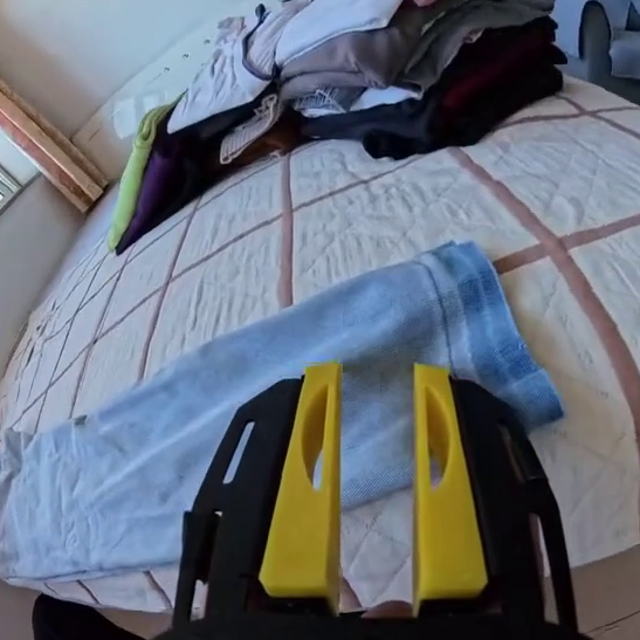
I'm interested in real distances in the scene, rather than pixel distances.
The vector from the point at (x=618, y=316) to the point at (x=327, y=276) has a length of 21.6 cm.
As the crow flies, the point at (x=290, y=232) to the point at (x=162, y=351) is 18.8 cm.
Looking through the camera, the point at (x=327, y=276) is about 28.1 cm away.
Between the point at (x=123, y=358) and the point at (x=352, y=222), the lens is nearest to the point at (x=352, y=222).
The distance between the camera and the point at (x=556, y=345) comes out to 15.3 cm.
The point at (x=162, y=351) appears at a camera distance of 34.8 cm.
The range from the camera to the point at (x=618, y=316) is 14.1 cm.
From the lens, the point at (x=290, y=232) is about 36.6 cm away.
